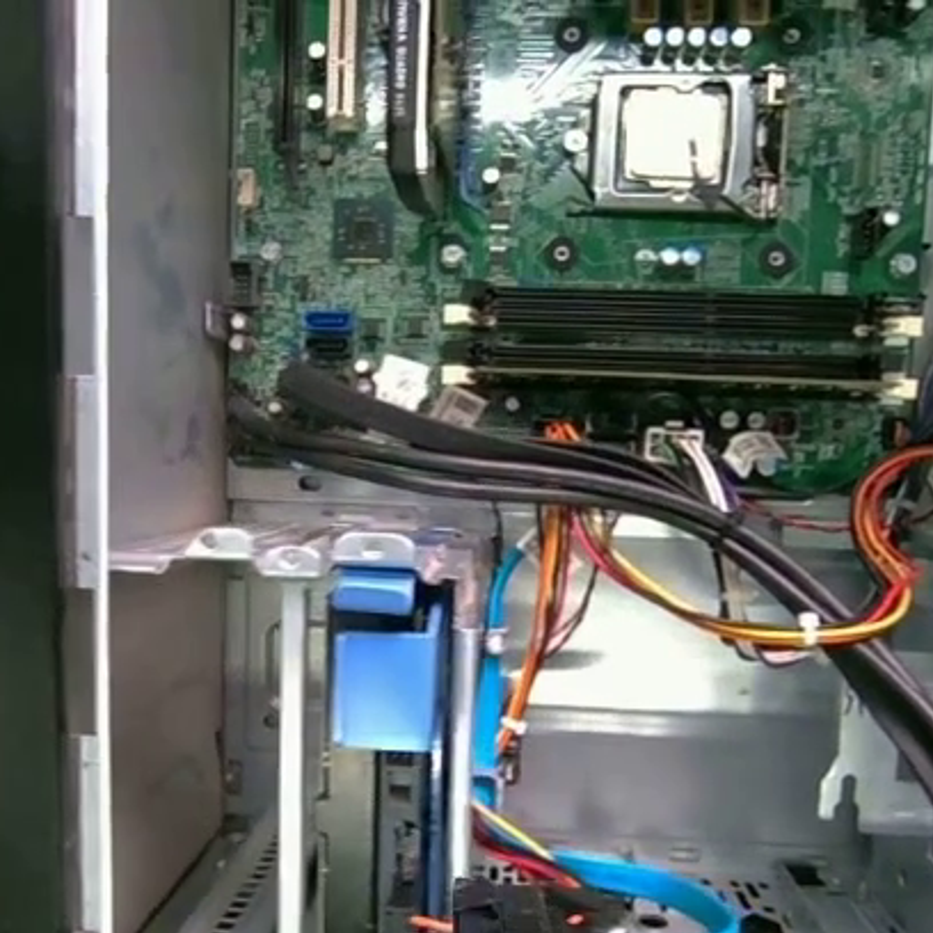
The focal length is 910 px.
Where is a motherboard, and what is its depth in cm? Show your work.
Position in the image: (623, 218)
Opposite edges: (234, 209), (921, 249)
Size in pixels = sqrt((921 - 234)^2 + (249 - 209)^2) = 688 px
Actual size: about 24.4 cm
Distance = focal length * actual size / size in pixels = 910 * 24.4 / 688 = 32.3 cm
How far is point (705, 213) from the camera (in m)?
0.315
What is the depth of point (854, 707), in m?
0.289
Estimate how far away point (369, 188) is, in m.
0.324
